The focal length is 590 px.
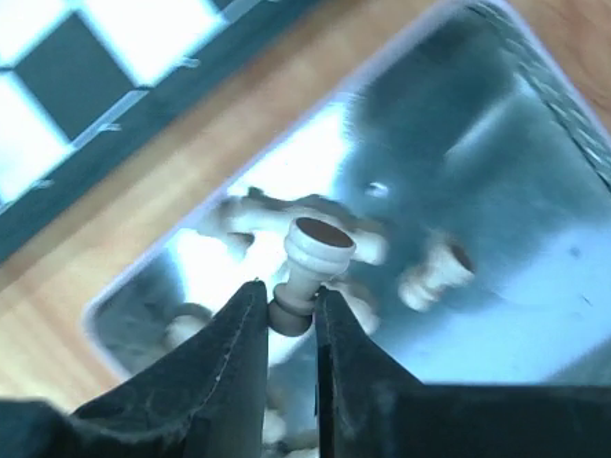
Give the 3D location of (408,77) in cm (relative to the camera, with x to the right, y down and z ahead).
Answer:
(3.7, -5.5, 21.3)

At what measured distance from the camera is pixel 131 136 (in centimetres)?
21.2

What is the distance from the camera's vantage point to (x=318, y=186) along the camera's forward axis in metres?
0.23

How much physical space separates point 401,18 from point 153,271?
0.14 m

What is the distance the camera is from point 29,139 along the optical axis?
216mm

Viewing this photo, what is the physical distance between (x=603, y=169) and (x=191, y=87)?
0.493 feet

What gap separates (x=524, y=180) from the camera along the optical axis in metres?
0.22

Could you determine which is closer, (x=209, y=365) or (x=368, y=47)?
(x=209, y=365)

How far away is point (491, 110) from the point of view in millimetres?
213

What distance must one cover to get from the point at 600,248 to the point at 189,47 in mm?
168

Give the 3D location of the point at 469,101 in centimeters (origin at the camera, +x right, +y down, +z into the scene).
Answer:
(6.0, -4.6, 21.3)

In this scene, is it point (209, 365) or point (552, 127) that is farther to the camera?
point (552, 127)

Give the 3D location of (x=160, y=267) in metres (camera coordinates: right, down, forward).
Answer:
(-0.060, 0.016, 0.246)

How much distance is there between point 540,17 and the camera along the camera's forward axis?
0.668ft

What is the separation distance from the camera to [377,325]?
240 millimetres

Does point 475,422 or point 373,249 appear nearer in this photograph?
point 475,422

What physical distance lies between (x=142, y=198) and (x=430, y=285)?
119 mm

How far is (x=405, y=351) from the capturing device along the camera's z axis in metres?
0.24

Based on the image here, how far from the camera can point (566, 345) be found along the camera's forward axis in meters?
0.23

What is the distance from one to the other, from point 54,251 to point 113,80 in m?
0.09

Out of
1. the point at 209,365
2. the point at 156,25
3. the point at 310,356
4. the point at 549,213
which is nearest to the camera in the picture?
the point at 209,365

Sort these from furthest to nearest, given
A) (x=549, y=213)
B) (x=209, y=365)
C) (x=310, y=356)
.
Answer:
(x=310, y=356)
(x=549, y=213)
(x=209, y=365)

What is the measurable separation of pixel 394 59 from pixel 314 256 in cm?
10.9
